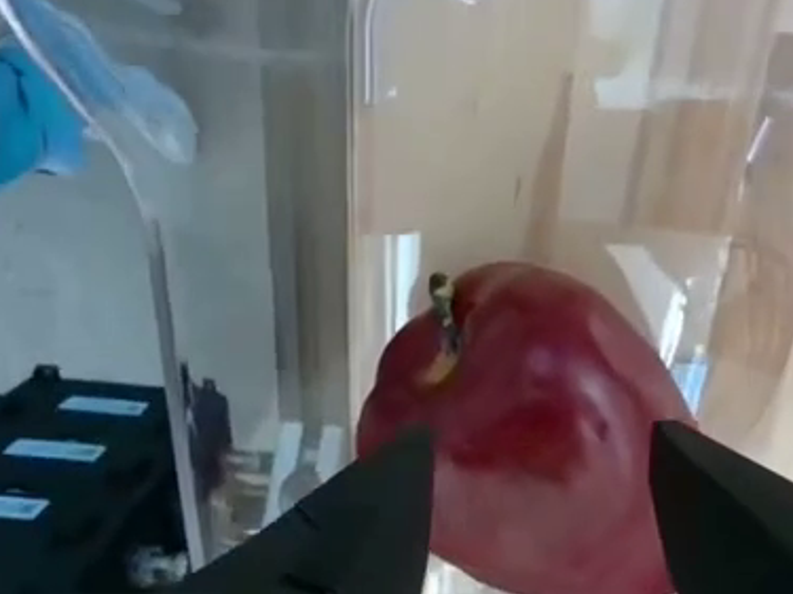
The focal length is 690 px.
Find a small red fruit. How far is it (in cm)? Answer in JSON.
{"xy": [529, 472], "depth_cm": 12.8}
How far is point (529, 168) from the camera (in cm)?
17.5
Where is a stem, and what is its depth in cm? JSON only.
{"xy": [440, 311], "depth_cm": 14.3}
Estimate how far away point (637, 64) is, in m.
0.165
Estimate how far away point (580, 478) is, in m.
0.127
